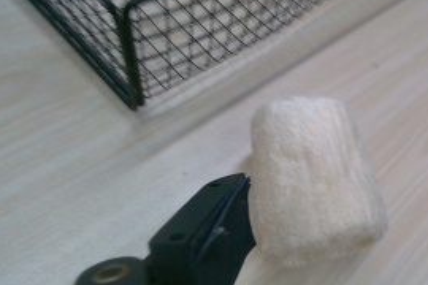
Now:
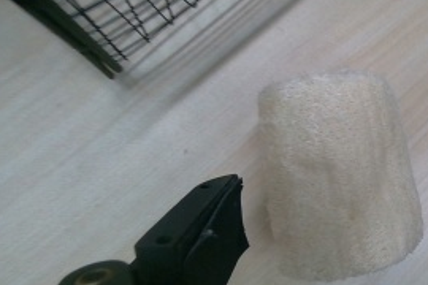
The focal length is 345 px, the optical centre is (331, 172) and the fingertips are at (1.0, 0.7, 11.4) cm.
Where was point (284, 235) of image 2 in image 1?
[271, 214]
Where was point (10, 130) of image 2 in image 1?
[39, 147]
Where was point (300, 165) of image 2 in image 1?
[284, 156]
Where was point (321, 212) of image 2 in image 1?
[302, 189]
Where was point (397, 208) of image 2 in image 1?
[362, 187]
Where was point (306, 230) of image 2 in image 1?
[290, 204]
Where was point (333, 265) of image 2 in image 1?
[313, 227]
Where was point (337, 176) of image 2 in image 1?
[314, 160]
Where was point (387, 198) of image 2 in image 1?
[354, 179]
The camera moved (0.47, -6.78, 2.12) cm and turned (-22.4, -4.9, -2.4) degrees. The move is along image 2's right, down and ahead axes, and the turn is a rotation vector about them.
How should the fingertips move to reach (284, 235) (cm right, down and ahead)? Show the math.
Same point in image 1: (271, 214)
Lens distortion: small
Without the rotation = (271, 214) rotated by (22.4, 4.9, 2.4) degrees = (301, 75)
Parallax in y = 75 - 235 = -160 px
Pixels from centre = 75 - 172 = -97 px
Depth = (focal length · move down - pixels from centre · move ahead) / parallax = (345 · (-6.78) - (-97) · 2.12) / (-160) = (-2339.1 - (-205.64)) / (-160) = -2133.46 / (-160) = 13.3 cm
Right of the camera = (x - centre x) · depth / focal length = (284 - 331) · 13.3 / 345 = -1.8 cm
Down from the camera = (y - centre y) · depth / focal length = (235 - 172) · 13.3 / 345 = 2.4 cm
From the fingertips = (right, down, depth) - fingertips = (-1.8, 2.4, 13.3) - (1.0, 0.7, 11.4) = (-2.8, 1.7, 1.9) cm
Between the fingers? no
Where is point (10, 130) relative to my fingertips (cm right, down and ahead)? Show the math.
Same point in image 1: (39, 147)
Lens distortion: small
Without the rotation = (39, 147) rotated by (22.4, 4.9, 2.4) degrees = (61, -6)
Parallax in y = -6 - 130 = -136 px
Pixels from centre = -6 - 172 = -178 px
Depth = (focal length · move down - pixels from centre · move ahead) / parallax = (345 · (-6.78) - (-178) · 2.12) / (-136) = (-2339.1 - (-377.36)) / (-136) = -1961.74 / (-136) = 14.4 cm
Right of the camera = (x - centre x) · depth / focal length = (10 - 331) · 14.4 / 345 = -13.4 cm
Down from the camera = (y - centre y) · depth / focal length = (130 - 172) · 14.4 / 345 = -1.8 cm
From the fingertips = (right, down, depth) - fingertips = (-13.4, -1.8, 14.4) - (1.0, 0.7, 11.4) = (-14.4, -2.5, 3.0) cm
Between the fingers? no
